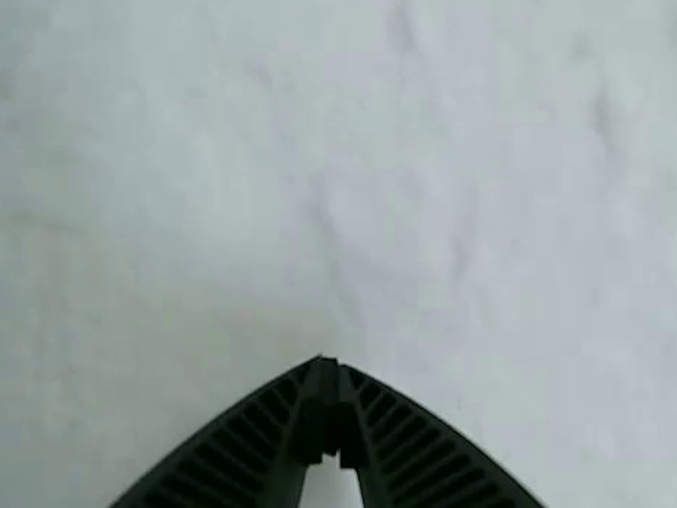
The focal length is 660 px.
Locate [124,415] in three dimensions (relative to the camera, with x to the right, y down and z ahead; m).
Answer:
(-0.046, 0.035, 0.142)

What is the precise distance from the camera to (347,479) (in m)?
0.134

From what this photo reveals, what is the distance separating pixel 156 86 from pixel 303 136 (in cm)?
3.3

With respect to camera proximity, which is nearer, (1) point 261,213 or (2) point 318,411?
(2) point 318,411

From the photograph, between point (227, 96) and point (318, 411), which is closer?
point (318, 411)

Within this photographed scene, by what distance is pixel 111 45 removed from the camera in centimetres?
14.3

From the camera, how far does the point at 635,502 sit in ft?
0.414

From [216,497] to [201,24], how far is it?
9.6cm

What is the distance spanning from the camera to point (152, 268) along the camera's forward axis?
0.141 m

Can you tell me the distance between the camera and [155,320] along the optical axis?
5.55 inches

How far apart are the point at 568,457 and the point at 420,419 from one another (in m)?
0.042

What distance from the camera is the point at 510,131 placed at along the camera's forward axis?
0.131 m

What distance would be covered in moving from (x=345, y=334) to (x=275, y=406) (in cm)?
2.7

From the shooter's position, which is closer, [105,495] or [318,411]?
[318,411]

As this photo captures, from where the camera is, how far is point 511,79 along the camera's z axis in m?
0.131

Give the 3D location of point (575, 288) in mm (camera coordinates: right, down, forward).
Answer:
(47, 7, 129)

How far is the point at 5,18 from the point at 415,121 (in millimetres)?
91

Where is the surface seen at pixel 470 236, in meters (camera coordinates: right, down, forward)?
(0.027, -0.004, 0.132)

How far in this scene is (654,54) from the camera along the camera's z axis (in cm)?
12.7

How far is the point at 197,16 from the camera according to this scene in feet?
0.461

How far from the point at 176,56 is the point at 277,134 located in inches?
1.06
